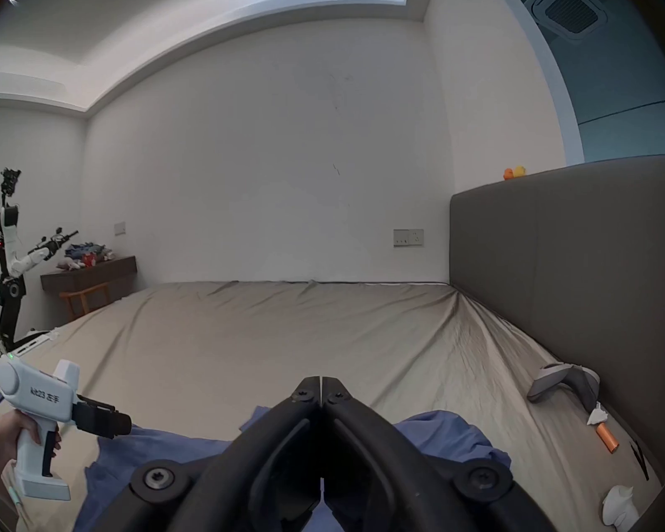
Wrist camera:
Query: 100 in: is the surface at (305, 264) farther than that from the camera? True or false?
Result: false
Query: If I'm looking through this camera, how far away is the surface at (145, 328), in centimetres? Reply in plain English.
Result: The z-distance from the camera to the surface at (145, 328) is 70.7 cm.
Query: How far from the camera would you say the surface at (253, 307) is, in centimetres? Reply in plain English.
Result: The range from the camera to the surface at (253, 307) is 96.8 cm.
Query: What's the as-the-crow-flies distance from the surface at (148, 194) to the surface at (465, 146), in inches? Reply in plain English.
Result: Taking depth into account, the surface at (148, 194) and the surface at (465, 146) are 81.9 in apart.
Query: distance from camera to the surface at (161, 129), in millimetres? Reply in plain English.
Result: The range from the camera to the surface at (161, 129) is 1259 mm.
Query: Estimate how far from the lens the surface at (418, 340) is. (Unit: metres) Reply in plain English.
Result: The surface at (418, 340) lies at roughly 0.635 m from the camera.
